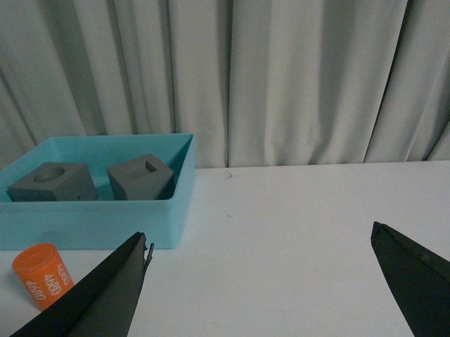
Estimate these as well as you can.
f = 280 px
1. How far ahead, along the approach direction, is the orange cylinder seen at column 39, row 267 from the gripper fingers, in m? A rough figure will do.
0.15
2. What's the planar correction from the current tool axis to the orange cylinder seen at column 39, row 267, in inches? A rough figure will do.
left by 9, down by 7
